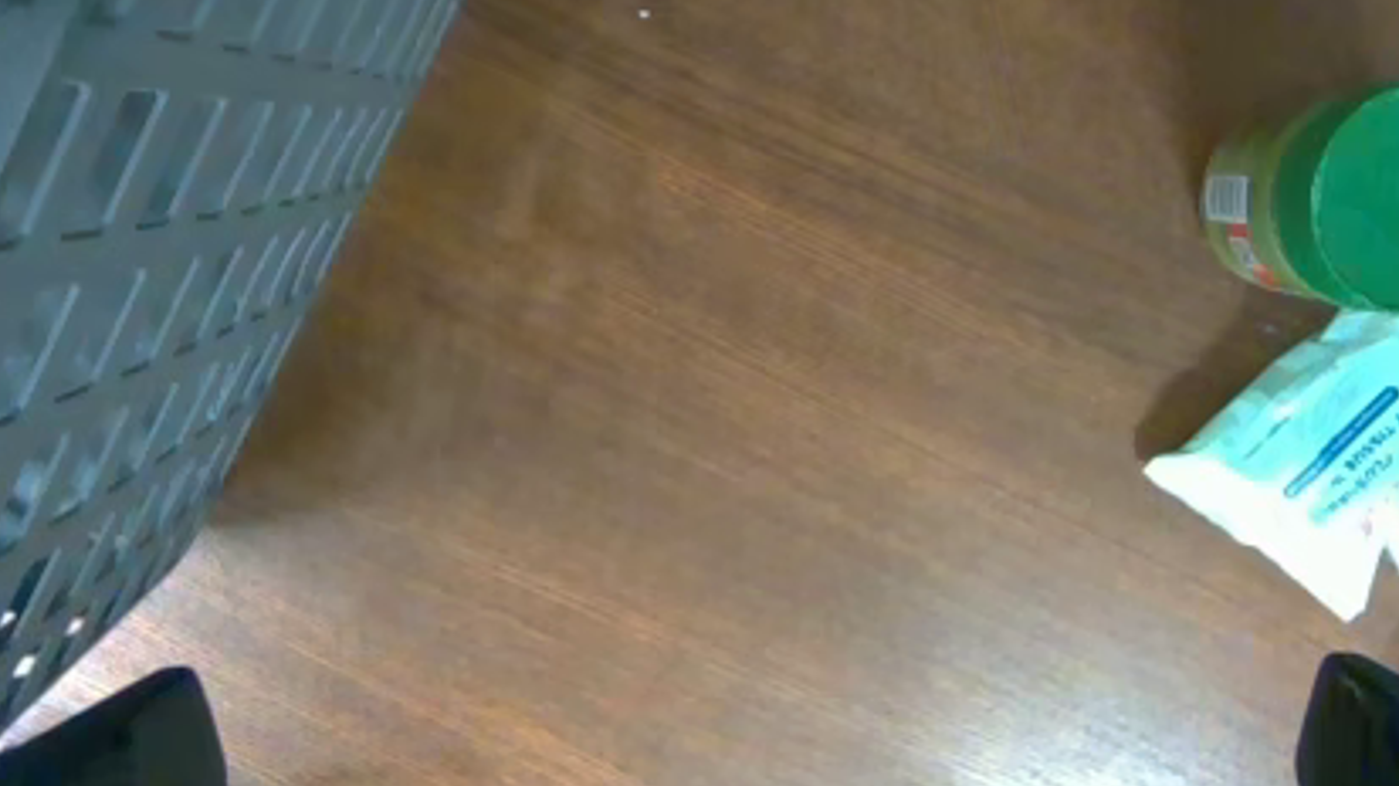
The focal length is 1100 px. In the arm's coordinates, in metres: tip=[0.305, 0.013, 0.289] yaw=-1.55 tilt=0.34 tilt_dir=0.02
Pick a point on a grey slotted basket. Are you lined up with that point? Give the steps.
Grey slotted basket: at (113, 157)
Spot straight below the gripper: (766, 335)
Error right in the image ≈ -0.109 m
Error up in the image ≈ 0.052 m
Image right, in the arm's axes = (cos(yaw), sin(yaw)) = (cos(-1.55), sin(-1.55)) = (0.021, -1.000)
Image up, in the arm's axes = (-sin(yaw), cos(yaw)) = (1.000, 0.021)
Move = error right × image right + error up × image up = -0.109 × (0.021, -1.000) + 0.052 × (1.000, 0.021) = (0.050, 0.110) m
New position = tip + move = (0.305, 0.013) + (0.050, 0.110) = (0.355, 0.123) m
Length of the move = √(0.050² + 0.110²) = 0.121 m
Lined up (within 0.02 m)? 0.121 ≥ 0.02, so no
